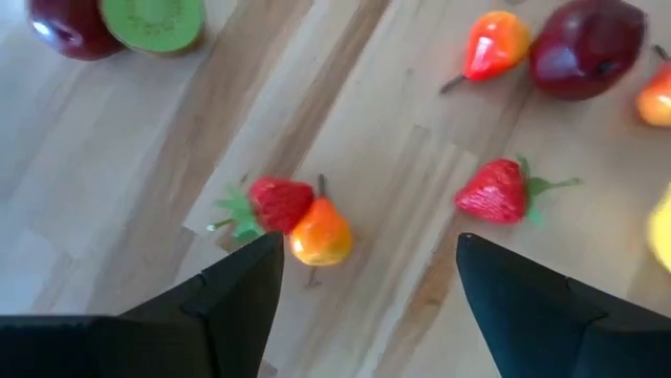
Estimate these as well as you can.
To swap the orange-red pear and the small strawberry located at (275, 202), which way should someone at the camera slide the orange-red pear, left or right?
Left
A tight bounding box around the small orange fruit located at (321, 235) must grow to also include the dark maroon plum. Which side edge has to be pushed outward, the right or left one?
Right
For a person standing opposite the camera and facing it, which side of the small orange fruit located at (321, 235) is the orange-red pear on from their point of view, left or right?
Left
Would shifting the small strawberry located at (275, 202) a little to the left in the picture bring it closer to the dark red fruit located at (71, 25) there?
Yes
If a bug swapped left and right in a detector, which object would it wrongly call the right one, the dark maroon plum or the dark red fruit located at (71, 25)?
The dark red fruit
